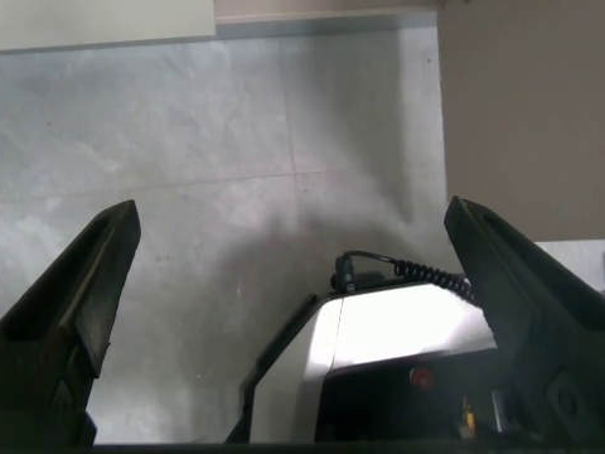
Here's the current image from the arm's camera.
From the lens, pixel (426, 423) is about 53 centimetres away.
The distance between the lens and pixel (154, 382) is 69 centimetres.
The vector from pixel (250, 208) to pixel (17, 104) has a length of 44 centimetres.
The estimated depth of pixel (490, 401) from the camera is 55 centimetres.
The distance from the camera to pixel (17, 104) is 67 centimetres.
